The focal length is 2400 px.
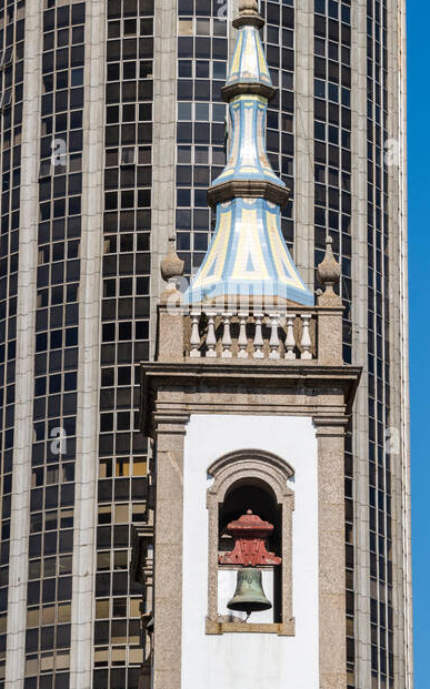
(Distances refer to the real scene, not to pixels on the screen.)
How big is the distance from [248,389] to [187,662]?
5.57 m

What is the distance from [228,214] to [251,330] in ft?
14.9

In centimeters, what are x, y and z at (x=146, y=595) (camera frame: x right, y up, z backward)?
(-144, -526, -5025)

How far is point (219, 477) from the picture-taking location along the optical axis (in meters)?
46.8

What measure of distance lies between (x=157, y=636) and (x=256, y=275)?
837cm

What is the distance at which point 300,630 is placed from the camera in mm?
45950

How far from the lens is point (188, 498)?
4656 centimetres

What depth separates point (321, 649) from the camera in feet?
150

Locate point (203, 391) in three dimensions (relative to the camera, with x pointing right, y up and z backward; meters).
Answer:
(-0.22, -0.92, -47.16)

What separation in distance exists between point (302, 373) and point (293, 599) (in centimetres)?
447

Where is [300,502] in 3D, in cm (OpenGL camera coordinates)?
(167, -308, -4677)

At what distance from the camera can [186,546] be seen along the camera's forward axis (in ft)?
152

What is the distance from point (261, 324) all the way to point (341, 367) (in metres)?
1.99

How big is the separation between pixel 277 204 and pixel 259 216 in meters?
1.04

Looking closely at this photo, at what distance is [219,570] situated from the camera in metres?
46.6

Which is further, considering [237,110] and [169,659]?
[237,110]

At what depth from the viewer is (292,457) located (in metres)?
47.0

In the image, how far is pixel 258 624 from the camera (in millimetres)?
46142

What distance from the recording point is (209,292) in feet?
163
